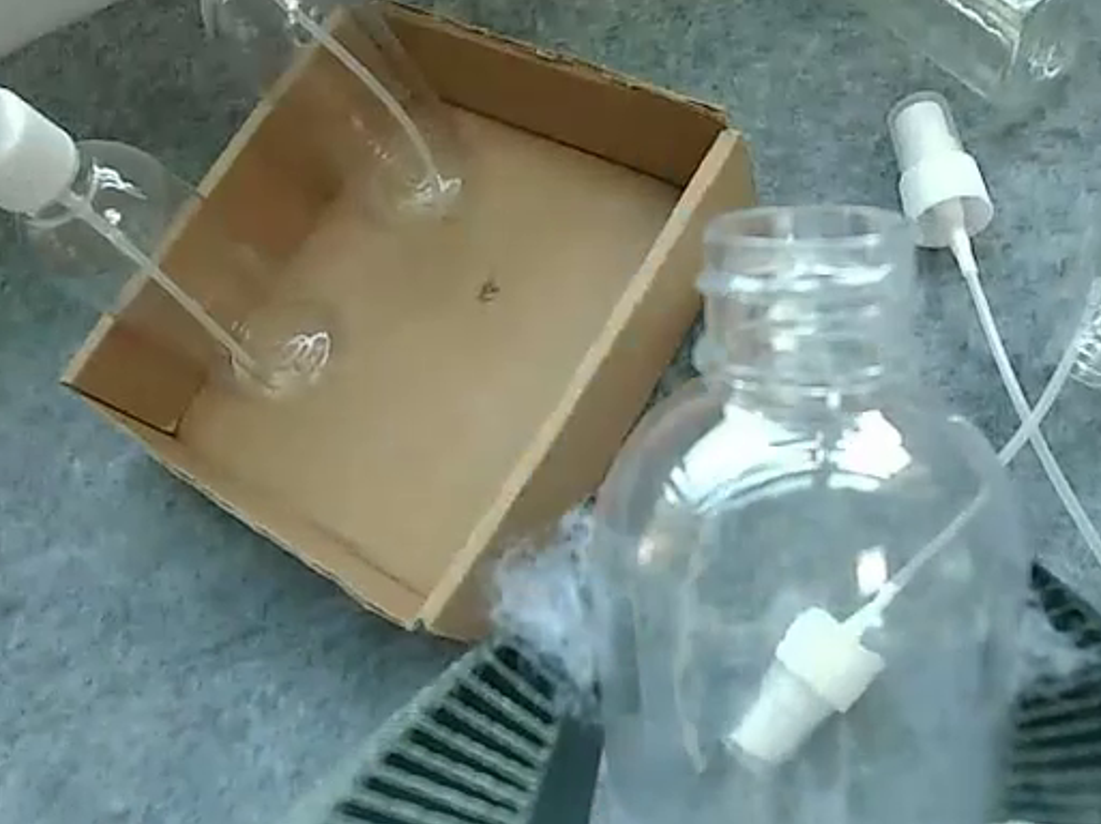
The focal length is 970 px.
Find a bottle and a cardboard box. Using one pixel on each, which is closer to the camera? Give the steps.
Bottle: at (99, 204), depth ≈ 23.3 cm
Cardboard box: at (509, 333), depth ≈ 29.9 cm
Depths: 23.3 < 29.9
Answer: bottle
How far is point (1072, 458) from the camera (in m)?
0.246
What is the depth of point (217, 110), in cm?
36.7
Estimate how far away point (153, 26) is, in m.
0.394
